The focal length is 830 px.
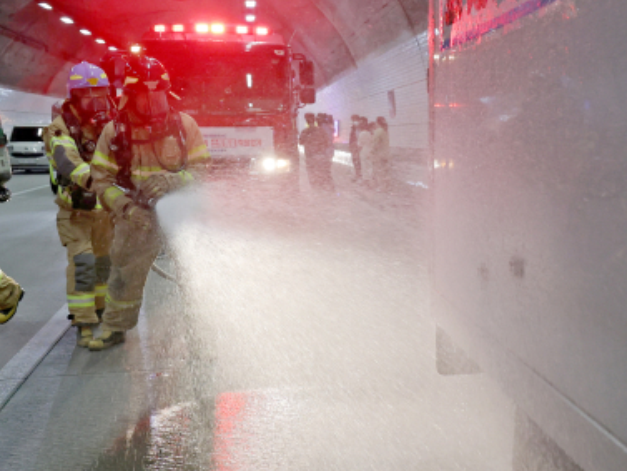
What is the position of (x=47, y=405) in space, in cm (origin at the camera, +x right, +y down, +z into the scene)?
(-147, 94, 458)

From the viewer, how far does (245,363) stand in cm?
529

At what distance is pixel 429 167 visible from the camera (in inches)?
125

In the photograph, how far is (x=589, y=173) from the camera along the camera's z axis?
5.37 feet

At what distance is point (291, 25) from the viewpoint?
36.2m

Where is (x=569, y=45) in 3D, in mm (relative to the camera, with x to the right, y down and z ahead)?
(541, -400, 1754)

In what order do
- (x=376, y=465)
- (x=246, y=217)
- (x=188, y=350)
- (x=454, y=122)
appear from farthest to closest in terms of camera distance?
(x=246, y=217), (x=188, y=350), (x=376, y=465), (x=454, y=122)

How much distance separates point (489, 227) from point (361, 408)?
7.20 feet

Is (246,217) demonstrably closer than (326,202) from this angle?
Yes

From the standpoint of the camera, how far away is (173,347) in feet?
19.0

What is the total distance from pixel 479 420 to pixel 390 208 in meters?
11.9

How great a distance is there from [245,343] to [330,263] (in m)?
3.81

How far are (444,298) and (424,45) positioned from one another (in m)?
19.4

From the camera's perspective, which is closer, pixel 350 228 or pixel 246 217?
pixel 350 228

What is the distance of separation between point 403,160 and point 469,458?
22334 millimetres

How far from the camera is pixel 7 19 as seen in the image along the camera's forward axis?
104 ft

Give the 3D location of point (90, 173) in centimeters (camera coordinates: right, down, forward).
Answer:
(-150, -41, 564)

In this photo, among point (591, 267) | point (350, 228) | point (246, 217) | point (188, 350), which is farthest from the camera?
point (246, 217)

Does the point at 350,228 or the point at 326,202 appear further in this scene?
the point at 326,202

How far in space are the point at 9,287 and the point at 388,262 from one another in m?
4.26

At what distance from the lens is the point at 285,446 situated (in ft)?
12.5

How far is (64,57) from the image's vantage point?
4180 cm

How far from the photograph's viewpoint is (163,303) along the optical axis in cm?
741
